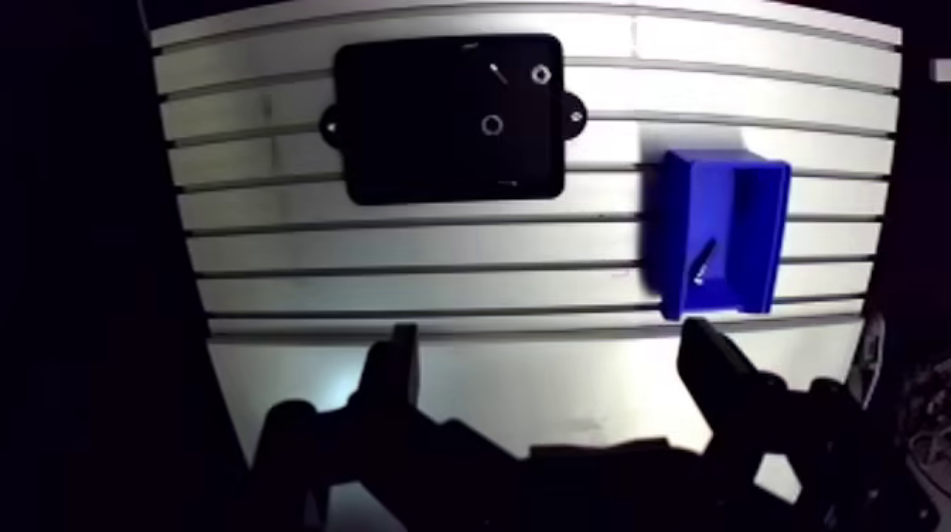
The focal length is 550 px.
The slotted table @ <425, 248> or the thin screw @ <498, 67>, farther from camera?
The slotted table.
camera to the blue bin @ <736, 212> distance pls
About 49.5 cm.
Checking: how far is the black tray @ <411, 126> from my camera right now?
About 48.0 cm.
